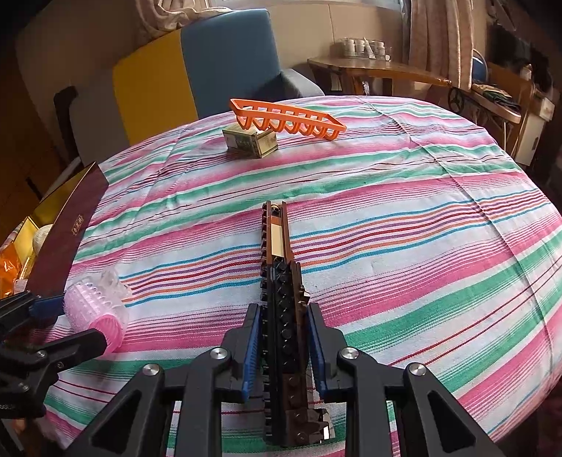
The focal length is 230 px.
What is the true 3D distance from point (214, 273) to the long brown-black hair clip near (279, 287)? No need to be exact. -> 6 cm.
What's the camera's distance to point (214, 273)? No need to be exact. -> 15 cm.
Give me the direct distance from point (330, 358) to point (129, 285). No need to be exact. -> 17 cm.
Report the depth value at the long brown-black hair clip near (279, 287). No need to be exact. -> 12 cm.
